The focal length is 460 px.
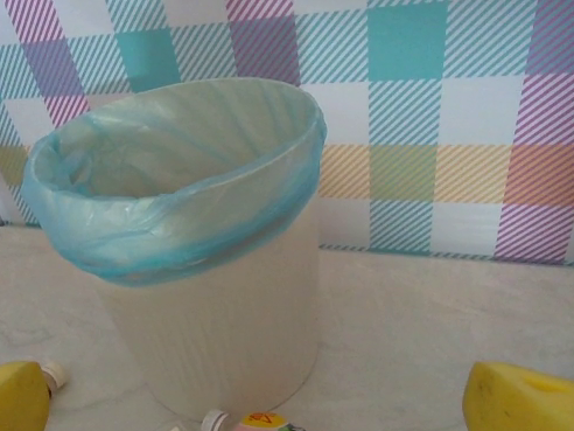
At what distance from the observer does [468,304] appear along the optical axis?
60.1 cm

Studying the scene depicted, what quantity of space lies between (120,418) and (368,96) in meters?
0.491

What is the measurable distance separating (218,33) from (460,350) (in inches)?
19.41

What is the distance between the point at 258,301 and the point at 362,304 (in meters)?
0.262

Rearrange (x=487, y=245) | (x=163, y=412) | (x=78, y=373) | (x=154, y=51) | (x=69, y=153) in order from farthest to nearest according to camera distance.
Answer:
(x=487, y=245) > (x=154, y=51) > (x=78, y=373) > (x=163, y=412) > (x=69, y=153)

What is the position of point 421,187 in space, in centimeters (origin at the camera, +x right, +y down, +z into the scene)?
(18.6, -3.9, 65.5)

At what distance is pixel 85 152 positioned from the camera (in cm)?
46.6

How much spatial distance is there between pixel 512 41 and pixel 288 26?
25.6 cm

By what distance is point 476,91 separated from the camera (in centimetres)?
56.6

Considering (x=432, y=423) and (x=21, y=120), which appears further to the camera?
(x=21, y=120)

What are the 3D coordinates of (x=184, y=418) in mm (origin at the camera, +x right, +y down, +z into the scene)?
(-113, 224, 497)

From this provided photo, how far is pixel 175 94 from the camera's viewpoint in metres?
0.513

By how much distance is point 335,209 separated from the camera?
0.709 m

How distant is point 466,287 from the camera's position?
62.5 centimetres

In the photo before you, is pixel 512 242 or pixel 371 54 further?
pixel 512 242

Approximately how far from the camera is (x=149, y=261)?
0.327 m

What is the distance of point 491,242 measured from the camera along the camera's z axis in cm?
67.6
